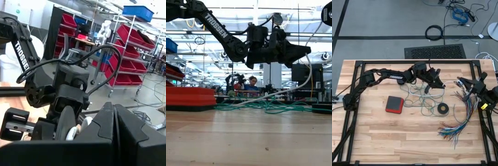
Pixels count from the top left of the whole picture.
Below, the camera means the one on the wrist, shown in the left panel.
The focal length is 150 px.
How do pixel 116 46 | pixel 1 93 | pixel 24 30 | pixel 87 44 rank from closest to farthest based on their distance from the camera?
1. pixel 24 30
2. pixel 1 93
3. pixel 116 46
4. pixel 87 44

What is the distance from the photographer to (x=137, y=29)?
341.5 cm

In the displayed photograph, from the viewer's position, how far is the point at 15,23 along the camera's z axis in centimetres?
44.0

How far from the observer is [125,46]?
2.959 m

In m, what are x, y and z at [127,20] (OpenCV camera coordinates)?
(0.963, -1.364, 3.159)

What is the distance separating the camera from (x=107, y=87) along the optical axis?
12.320 ft

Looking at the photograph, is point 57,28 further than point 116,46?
Yes

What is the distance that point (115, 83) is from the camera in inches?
127.05

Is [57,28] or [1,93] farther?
[57,28]

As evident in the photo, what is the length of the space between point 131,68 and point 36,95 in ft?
10.744

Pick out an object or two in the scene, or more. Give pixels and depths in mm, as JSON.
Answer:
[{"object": "blue bin", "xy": [137, 11], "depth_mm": 2793}]

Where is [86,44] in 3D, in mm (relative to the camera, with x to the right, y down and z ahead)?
(94, -1081, 4158)

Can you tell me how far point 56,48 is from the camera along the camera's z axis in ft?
15.212

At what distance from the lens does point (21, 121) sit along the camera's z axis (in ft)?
0.866

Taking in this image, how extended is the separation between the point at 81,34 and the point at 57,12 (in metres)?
0.969

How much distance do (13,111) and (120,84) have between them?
3222 mm

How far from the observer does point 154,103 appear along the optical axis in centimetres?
341.5

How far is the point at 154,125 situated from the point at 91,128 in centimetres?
273.2
